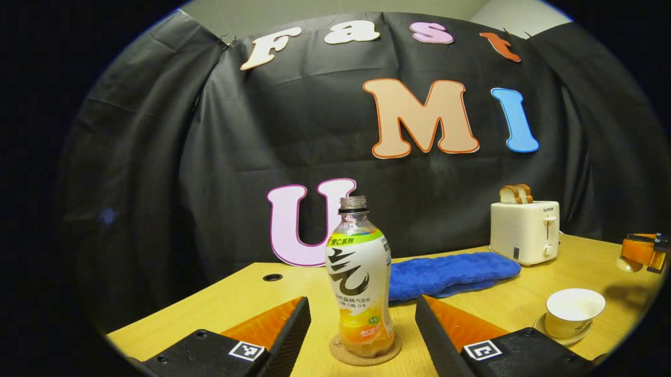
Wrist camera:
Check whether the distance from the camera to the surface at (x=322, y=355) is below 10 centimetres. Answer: No.
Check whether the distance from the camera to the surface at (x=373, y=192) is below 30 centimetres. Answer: No.
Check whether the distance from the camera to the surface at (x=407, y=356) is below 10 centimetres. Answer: No.
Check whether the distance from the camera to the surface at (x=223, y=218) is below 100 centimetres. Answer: Yes.
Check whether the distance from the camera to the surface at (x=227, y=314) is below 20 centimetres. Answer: No.
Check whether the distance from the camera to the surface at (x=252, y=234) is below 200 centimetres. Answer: Yes.
